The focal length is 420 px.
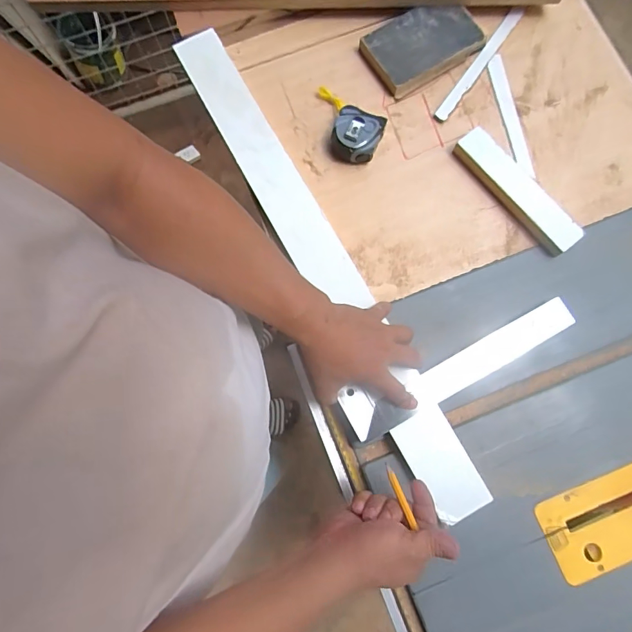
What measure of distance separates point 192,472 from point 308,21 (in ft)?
2.129

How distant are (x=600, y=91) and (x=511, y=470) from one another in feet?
1.752

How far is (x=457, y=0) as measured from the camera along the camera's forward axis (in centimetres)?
59.1

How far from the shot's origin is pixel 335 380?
45.7 centimetres

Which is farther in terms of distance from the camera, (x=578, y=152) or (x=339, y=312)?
(x=578, y=152)

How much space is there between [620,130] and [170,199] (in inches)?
23.99

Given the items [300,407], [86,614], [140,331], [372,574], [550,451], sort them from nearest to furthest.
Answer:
[86,614]
[140,331]
[372,574]
[550,451]
[300,407]

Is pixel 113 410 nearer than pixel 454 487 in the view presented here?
Yes

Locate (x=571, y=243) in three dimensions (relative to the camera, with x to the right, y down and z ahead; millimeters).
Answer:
(325, -92, 537)

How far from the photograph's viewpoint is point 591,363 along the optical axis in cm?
53.1

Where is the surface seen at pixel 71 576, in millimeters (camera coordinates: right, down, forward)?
(-107, 114, 185)

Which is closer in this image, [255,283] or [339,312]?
[255,283]

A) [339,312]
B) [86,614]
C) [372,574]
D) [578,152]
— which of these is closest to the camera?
[86,614]

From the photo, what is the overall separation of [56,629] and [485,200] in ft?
1.943

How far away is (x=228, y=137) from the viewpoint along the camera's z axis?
0.578 meters

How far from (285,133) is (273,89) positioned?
0.246 ft

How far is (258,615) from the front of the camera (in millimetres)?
351

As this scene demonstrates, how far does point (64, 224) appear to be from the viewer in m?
0.255

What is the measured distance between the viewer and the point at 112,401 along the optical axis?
0.706 ft

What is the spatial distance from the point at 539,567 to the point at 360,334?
0.343 metres

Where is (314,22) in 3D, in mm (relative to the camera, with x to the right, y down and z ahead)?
(-2, -432, 622)

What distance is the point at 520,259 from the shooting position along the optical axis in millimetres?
552

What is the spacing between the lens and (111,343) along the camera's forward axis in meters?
0.225
